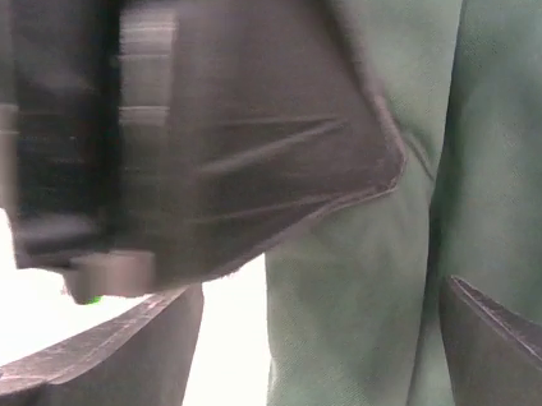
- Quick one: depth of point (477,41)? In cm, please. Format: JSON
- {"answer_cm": 14.0}
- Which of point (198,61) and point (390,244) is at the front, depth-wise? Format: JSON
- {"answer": "point (198,61)"}
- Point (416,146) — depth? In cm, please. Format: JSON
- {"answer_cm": 14.4}
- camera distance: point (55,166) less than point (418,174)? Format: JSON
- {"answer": true}
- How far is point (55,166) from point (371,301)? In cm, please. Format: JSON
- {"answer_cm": 10.6}
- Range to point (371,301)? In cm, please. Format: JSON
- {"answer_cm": 14.8}
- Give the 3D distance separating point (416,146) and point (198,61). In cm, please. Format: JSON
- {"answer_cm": 9.3}
